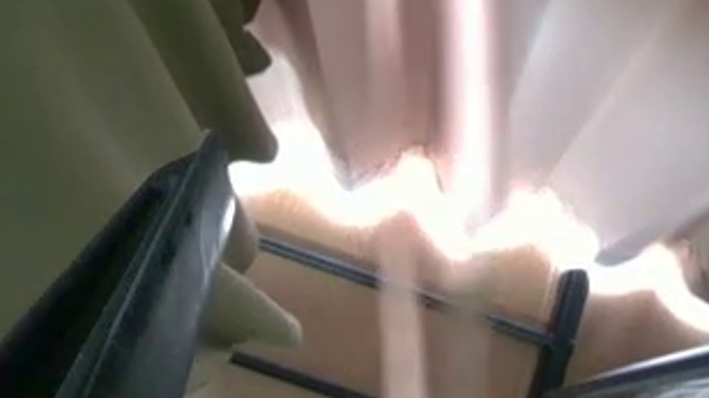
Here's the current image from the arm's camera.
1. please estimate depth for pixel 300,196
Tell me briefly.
Somewhere near 1061 millimeters.
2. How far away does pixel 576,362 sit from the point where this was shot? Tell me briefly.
1007 millimeters, roughly.
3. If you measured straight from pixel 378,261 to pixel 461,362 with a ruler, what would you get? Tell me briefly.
Close to 179 millimeters.
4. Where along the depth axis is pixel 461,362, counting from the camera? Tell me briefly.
Depth: 1008 millimeters.
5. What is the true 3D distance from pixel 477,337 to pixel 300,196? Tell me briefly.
Roughly 312 millimeters.
